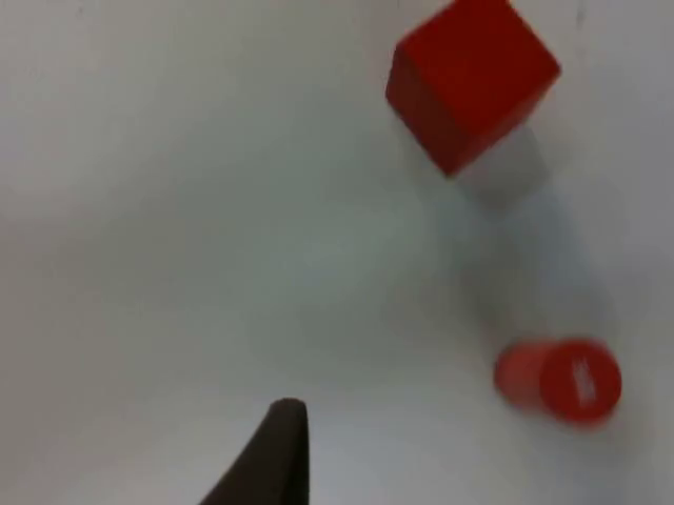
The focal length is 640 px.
If this photo were flipped top-to-bottom, on which side of centre would the red block @ [471, 73] be: left or right?
Right.
With y measured downward from the top of the image, whose center has the higher y number, the red cylinder @ [567, 378] or the red block @ [471, 73]?
The red cylinder.
